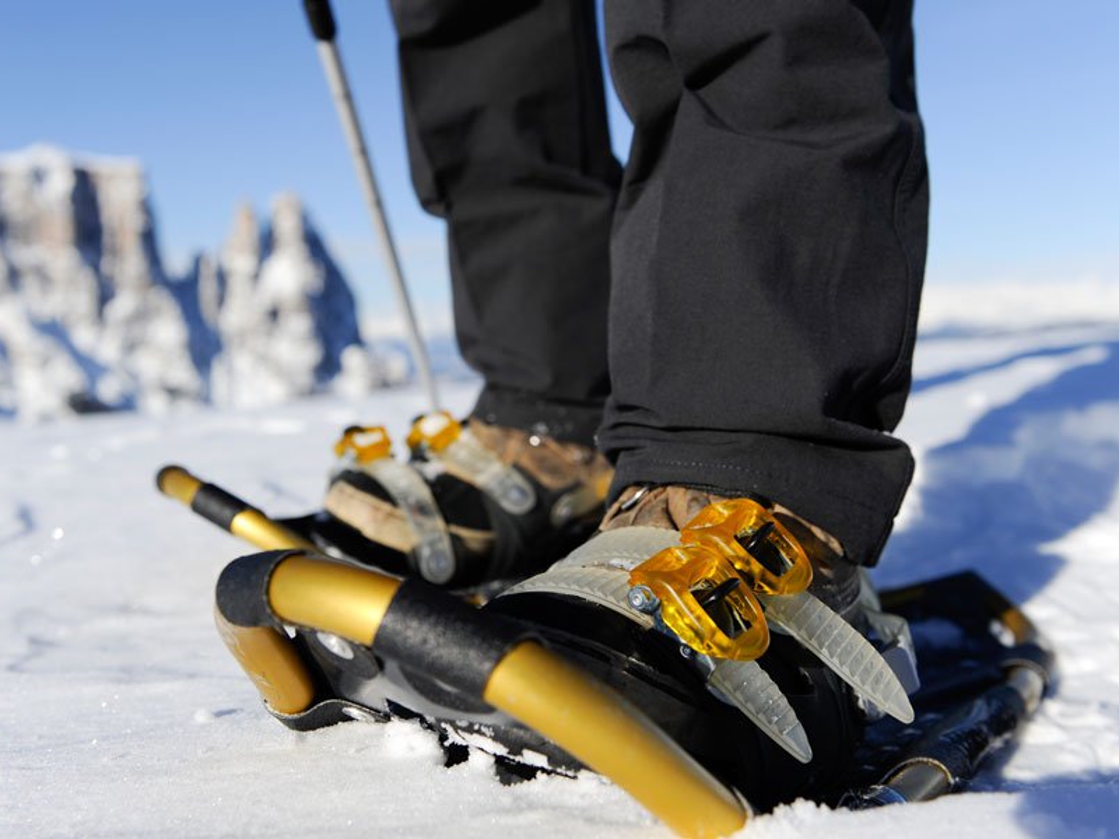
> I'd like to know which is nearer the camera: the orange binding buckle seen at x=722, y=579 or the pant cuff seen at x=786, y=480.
The orange binding buckle
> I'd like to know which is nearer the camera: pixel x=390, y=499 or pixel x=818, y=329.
Pixel x=818, y=329
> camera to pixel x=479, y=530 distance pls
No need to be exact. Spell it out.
One thousand three millimetres
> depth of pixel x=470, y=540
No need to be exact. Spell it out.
Nine hundred ninety-six millimetres
